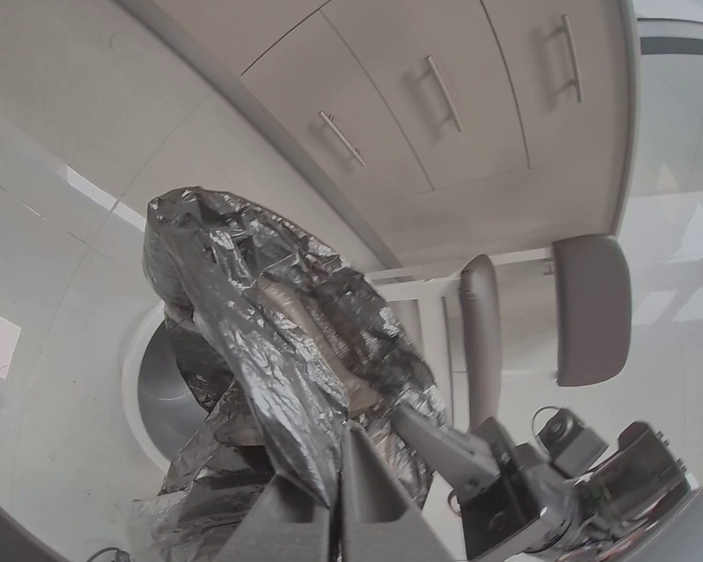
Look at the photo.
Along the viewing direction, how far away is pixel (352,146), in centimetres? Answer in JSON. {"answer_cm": 52.7}
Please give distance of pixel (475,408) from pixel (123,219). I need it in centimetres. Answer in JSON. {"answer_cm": 64.2}
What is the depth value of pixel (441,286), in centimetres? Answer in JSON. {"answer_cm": 38.7}
